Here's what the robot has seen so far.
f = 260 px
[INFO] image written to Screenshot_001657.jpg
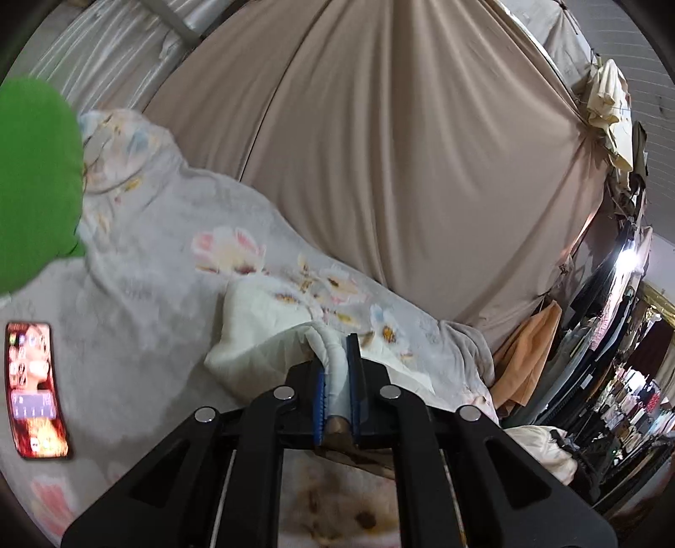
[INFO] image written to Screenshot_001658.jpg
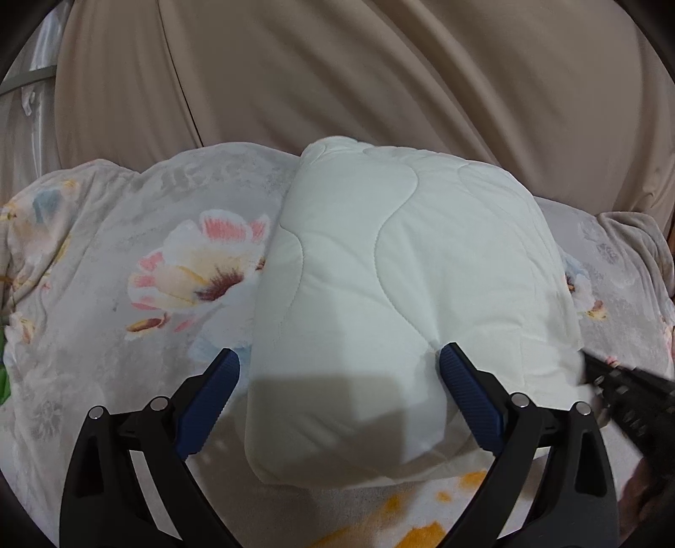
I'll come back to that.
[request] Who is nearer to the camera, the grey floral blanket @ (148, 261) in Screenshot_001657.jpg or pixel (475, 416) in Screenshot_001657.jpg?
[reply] Pixel (475, 416) in Screenshot_001657.jpg.
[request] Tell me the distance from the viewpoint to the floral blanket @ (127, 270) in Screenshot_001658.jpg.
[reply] 26.3 cm.
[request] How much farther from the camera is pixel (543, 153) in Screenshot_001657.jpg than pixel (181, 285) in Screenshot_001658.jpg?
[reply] 35.9 cm.
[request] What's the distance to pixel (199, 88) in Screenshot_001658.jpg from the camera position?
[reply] 31.3 cm.
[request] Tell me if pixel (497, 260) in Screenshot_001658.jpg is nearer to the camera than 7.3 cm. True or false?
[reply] False.
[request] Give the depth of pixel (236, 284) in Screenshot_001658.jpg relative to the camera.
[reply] 26.0 cm.
